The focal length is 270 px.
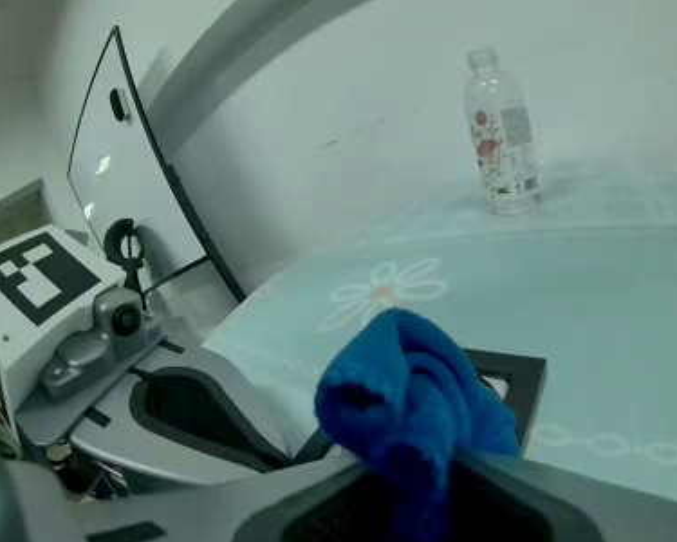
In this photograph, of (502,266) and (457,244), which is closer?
(502,266)

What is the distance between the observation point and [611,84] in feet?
1.233

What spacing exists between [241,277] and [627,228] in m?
1.524

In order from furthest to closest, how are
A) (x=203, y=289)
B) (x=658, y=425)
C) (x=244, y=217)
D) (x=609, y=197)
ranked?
(x=203, y=289)
(x=244, y=217)
(x=609, y=197)
(x=658, y=425)

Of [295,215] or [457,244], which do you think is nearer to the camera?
[457,244]

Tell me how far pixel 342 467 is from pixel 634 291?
222 millimetres

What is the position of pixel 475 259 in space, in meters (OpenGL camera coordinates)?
(0.148, 0.016, -0.274)

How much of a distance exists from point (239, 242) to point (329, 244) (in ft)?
2.730

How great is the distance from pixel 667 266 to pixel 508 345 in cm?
16.3

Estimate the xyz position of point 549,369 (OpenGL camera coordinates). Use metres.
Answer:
(0.118, -0.055, -0.117)

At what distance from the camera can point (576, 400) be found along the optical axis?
0.092 metres

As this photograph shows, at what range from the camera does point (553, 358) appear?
4.77 inches

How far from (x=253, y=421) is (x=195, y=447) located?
0.032 meters

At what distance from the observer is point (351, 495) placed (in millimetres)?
66

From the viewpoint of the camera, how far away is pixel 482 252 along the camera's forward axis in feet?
0.918

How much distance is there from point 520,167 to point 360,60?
61.1 cm

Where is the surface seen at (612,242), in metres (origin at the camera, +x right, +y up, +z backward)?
(0.258, 0.038, -0.178)

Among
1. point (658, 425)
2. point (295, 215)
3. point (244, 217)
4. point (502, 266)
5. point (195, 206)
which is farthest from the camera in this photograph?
point (195, 206)

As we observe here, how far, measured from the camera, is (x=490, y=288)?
0.704 feet

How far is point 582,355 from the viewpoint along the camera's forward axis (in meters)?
0.111

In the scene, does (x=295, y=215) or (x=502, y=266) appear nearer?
(x=502, y=266)

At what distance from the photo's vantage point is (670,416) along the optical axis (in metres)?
0.052

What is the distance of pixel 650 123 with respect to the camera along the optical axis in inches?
13.70
